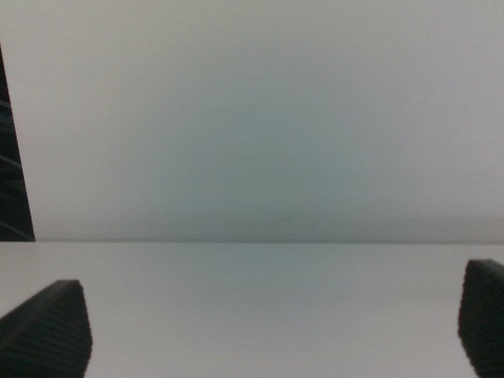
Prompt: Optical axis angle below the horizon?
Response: about 21°

